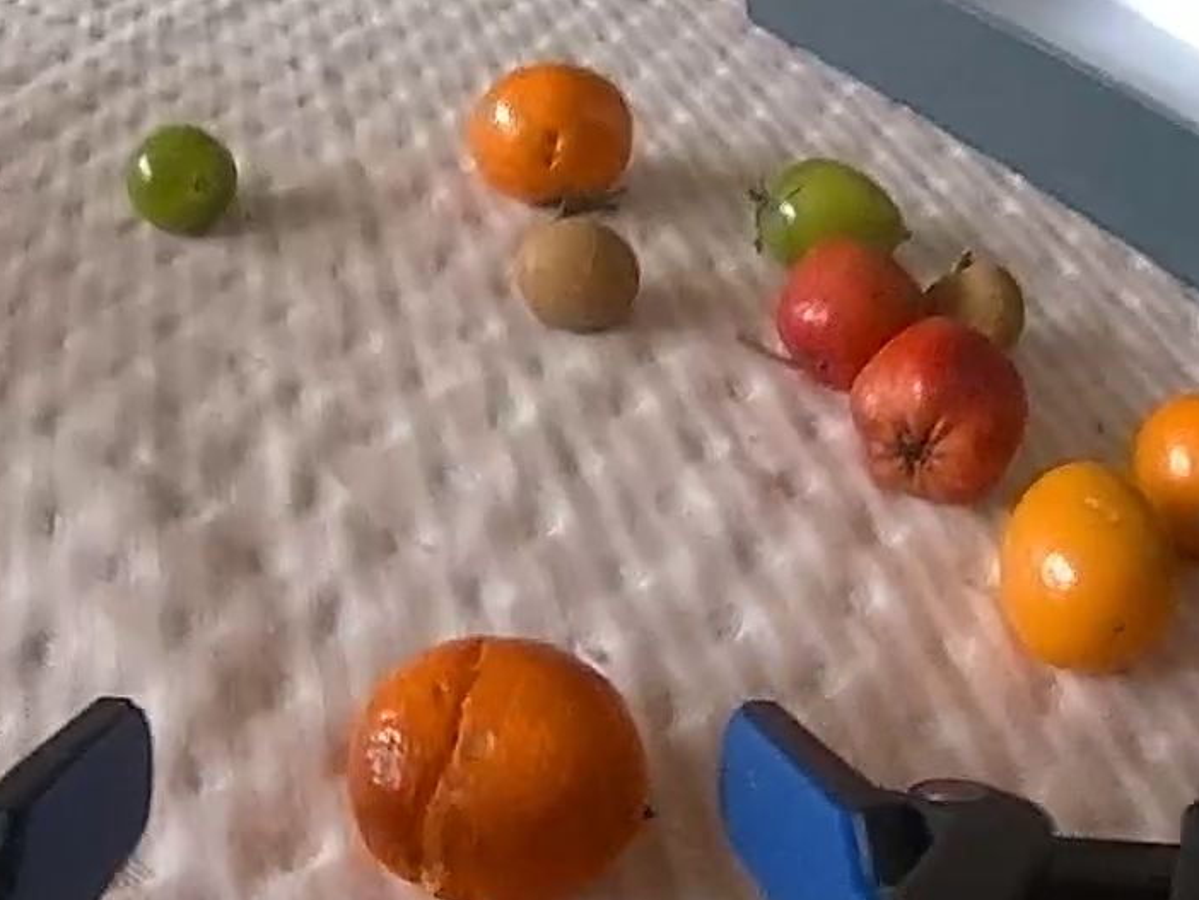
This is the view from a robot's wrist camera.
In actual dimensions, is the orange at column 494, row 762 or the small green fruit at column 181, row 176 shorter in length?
The small green fruit
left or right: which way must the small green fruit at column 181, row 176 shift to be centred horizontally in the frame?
Right
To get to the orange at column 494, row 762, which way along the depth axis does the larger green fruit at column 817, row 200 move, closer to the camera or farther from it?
Closer
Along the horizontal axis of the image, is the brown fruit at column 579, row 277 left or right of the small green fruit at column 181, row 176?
Right
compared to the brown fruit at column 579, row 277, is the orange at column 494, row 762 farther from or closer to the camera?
Closer
